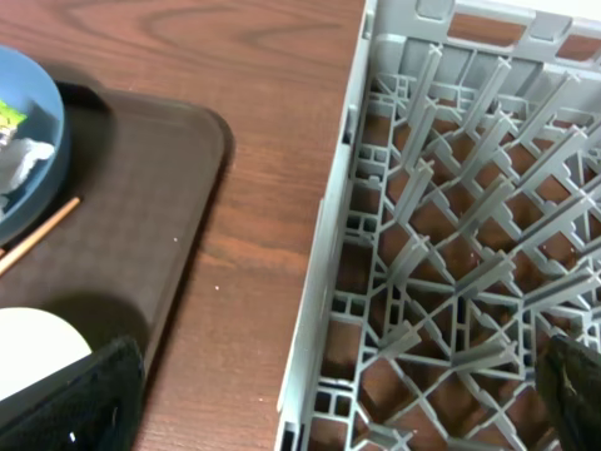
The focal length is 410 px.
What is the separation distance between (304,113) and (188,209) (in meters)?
0.142

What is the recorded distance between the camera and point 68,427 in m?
0.075

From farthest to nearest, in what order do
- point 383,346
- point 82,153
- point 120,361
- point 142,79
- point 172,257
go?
point 142,79 → point 82,153 → point 172,257 → point 383,346 → point 120,361

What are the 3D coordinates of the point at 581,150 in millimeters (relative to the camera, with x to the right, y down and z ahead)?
(264, -70, 358)

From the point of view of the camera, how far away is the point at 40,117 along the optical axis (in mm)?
359

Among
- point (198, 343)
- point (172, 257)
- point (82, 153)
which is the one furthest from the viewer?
point (82, 153)

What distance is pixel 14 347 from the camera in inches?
10.72

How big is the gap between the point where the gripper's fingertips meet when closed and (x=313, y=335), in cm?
11.4

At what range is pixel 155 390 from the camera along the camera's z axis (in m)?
0.289

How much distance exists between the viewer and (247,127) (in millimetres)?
382

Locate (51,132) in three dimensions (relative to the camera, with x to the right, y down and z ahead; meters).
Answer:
(-0.205, -0.077, 0.352)

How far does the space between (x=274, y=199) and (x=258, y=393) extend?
154 millimetres

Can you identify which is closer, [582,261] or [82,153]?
[582,261]

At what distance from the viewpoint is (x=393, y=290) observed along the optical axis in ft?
0.989

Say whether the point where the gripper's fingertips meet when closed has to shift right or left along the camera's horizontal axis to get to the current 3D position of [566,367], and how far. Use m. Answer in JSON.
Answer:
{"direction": "right", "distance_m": 0.048}

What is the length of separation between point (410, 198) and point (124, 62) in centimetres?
31.5

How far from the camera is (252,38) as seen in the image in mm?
430

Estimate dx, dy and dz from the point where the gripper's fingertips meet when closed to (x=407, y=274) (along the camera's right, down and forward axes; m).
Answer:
(0.067, 0.000, 0.182)

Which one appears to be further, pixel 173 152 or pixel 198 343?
pixel 173 152

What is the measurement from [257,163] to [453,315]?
207 mm

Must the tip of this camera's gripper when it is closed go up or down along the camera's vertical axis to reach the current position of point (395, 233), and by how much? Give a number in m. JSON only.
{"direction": "up", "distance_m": 0.028}

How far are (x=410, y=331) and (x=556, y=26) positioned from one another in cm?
27.0

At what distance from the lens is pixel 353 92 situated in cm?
27.0

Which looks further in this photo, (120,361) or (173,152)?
(173,152)

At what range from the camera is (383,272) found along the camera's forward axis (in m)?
0.308

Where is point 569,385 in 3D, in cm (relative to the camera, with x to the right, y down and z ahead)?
(5.6, 3.4, 8.0)

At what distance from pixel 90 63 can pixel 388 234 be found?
1.097ft
